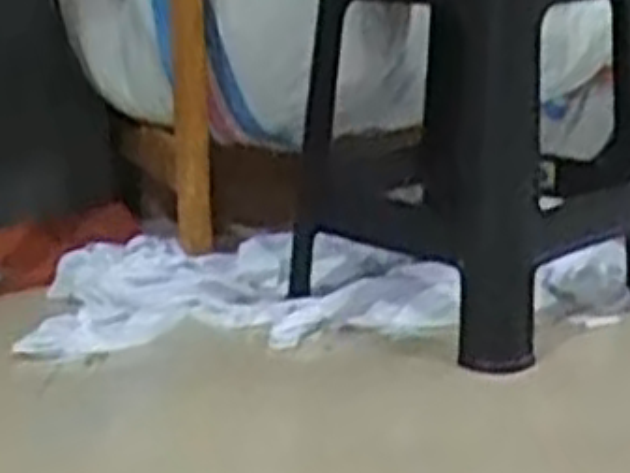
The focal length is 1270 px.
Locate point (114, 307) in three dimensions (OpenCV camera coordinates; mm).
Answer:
(-239, 85, 1508)

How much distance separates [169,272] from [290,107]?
0.980 feet

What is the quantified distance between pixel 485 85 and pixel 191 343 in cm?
45.1

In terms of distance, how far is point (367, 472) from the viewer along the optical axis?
133.0 cm

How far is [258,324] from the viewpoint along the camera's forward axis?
152.7cm

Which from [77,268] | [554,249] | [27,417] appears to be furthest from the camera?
[77,268]

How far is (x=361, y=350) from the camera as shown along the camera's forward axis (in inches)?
58.45

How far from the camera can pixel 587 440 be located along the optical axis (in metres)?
1.441

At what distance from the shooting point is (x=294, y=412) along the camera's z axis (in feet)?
4.537

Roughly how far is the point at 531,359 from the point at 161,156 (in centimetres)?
58.7

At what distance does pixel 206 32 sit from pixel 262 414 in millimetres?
543

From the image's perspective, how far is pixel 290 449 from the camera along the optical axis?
4.392 feet

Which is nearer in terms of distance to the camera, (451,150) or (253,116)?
(451,150)

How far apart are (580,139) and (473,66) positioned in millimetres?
727

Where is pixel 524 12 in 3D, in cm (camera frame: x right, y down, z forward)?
(23.0, -24.7, 141.7)

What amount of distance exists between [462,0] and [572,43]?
0.605m

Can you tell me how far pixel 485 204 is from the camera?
148.3 cm

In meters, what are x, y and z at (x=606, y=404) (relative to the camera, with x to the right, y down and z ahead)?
(0.339, 0.196, 1.478)

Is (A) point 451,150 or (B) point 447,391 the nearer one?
(B) point 447,391

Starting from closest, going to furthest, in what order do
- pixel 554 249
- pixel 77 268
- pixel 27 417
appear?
pixel 27 417 → pixel 554 249 → pixel 77 268

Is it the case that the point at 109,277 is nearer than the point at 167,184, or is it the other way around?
the point at 109,277

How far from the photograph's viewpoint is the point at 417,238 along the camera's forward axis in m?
1.533

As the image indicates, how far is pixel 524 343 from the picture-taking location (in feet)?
4.761
